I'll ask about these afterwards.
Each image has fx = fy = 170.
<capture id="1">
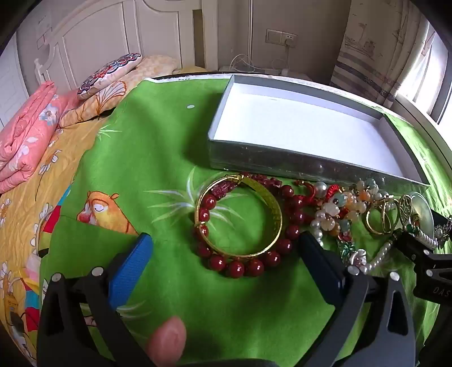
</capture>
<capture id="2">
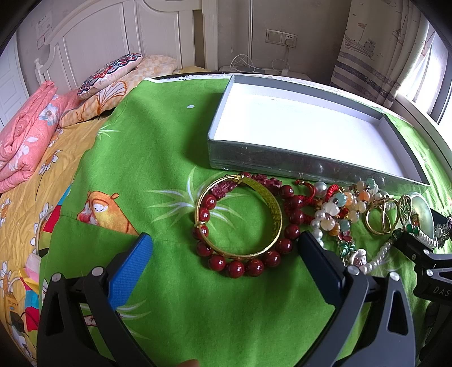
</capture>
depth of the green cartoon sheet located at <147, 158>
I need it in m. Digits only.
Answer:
0.161
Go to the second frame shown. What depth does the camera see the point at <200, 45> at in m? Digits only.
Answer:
0.702
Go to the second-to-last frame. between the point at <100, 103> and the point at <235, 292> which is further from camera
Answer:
point at <100, 103>
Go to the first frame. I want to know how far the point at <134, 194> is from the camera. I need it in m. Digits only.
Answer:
0.136
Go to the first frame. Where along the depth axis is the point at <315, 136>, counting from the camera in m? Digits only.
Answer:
0.181
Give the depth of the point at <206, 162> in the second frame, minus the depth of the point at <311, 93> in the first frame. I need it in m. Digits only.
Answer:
-0.066
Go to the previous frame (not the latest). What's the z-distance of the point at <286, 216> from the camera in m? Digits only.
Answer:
0.121
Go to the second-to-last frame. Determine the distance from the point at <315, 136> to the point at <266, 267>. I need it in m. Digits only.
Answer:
0.159
